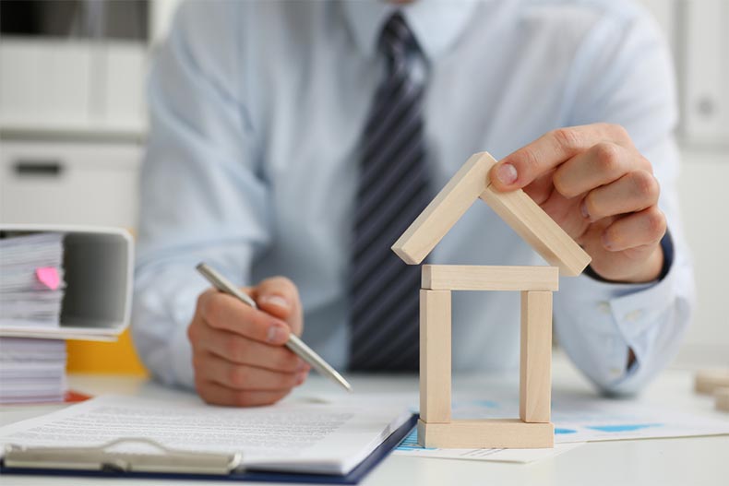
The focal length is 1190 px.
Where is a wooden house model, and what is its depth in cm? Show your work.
Pixel: (486, 279)
Edges: (486, 155), (486, 445)
Span in the image = 445 − 155 = 290 px
Real span ≈ 17.2 cm
Distance = focal length × real span / span in the image = 1190 × 17.2 / 290 = 70.6 cm
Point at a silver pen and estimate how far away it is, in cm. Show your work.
Pixel: (292, 340)
Edges: (199, 263), (351, 390)
Span in the image = √((351 − 199)² + (390 − 263)²) = 198 px
Real span ≈ 13.6 cm
Distance = focal length × real span / span in the image = 1190 × 13.6 / 198 = 81.7 cm
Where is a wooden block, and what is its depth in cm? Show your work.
Pixel: (490, 278)
Edges: (423, 277), (558, 278)
Span in the image = √((558 − 423)² + (278 − 277)²) = 135 px
Real span ≈ 8.0 cm
Distance = focal length × real span / span in the image = 1190 × 8.0 / 135 = 70.5 cm
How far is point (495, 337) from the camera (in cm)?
116.1
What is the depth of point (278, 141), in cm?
114.8
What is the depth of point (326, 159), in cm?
112.5
